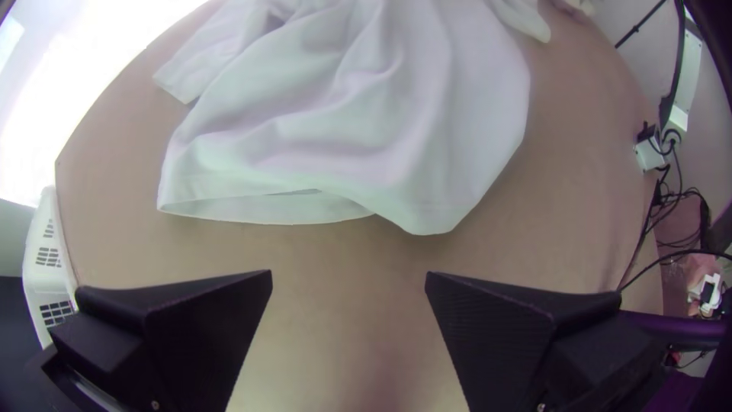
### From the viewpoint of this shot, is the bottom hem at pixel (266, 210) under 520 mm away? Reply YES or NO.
YES

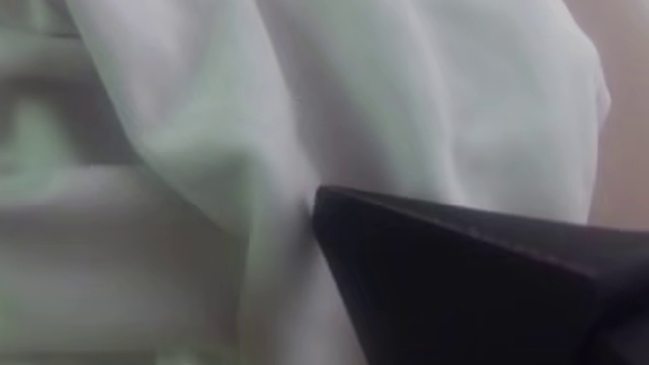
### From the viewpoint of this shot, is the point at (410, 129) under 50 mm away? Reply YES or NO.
NO

